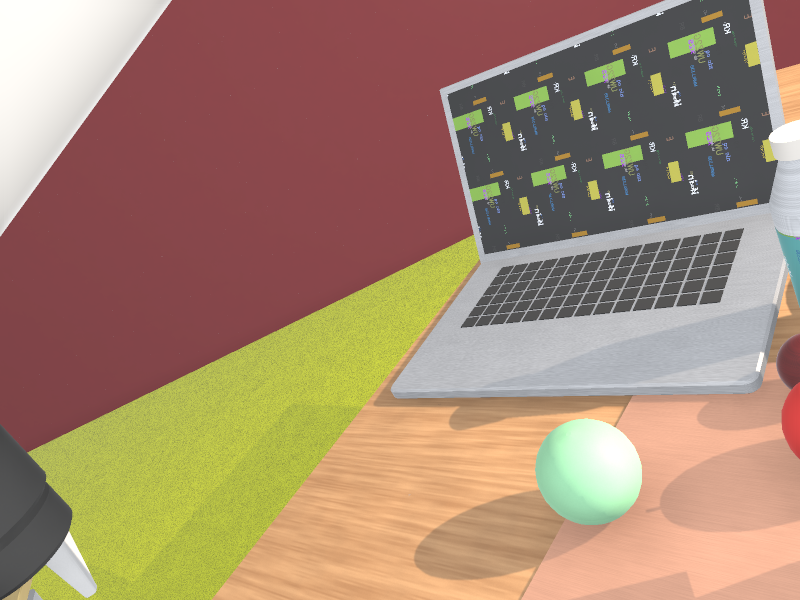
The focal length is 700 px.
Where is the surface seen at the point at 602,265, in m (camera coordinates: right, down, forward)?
(0.204, -0.035, 0.700)

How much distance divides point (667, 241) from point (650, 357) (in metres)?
0.177

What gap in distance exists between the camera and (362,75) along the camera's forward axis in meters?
2.927

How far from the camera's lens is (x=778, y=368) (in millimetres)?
452

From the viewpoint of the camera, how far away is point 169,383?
11.737 ft

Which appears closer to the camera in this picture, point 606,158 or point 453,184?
point 606,158

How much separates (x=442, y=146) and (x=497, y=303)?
241.7 centimetres

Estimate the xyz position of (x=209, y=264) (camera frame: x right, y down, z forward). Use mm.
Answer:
(-902, -168, 3296)

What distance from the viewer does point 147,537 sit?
94.86 inches

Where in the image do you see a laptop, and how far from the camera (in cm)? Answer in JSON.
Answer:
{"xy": [617, 214], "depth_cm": 72.4}

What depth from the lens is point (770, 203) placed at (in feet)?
1.523

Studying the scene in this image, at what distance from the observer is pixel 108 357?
11.523 feet

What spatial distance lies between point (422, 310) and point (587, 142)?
2.126 m

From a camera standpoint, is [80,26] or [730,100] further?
[730,100]

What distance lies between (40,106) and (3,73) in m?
0.015

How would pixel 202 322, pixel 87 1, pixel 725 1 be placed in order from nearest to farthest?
pixel 87 1, pixel 725 1, pixel 202 322

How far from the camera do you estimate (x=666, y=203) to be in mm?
690

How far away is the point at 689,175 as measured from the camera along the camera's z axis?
2.195ft
